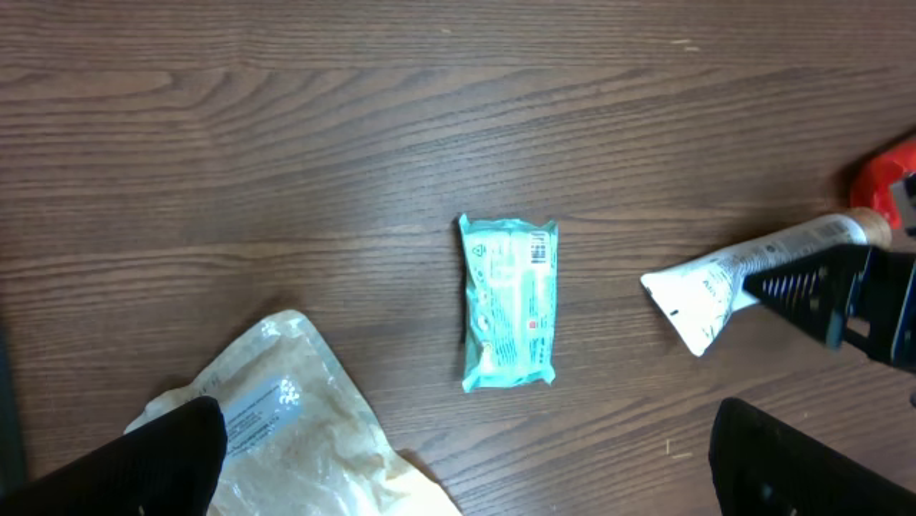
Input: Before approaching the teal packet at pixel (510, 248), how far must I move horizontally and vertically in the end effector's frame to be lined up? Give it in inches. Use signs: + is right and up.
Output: 1.4, -2.9
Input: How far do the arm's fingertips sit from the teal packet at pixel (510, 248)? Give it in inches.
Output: 10.2
